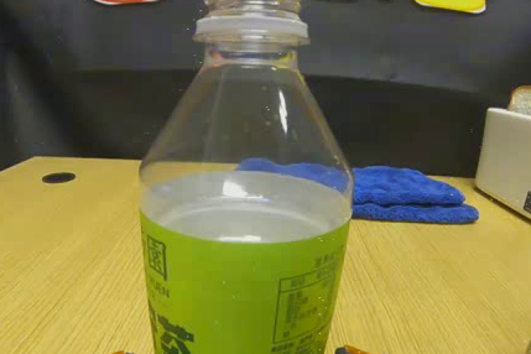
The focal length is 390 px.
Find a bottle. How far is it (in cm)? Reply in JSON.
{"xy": [245, 199], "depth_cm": 9.5}
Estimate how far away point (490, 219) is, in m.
0.45
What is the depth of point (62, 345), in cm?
22.4
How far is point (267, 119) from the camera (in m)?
0.10
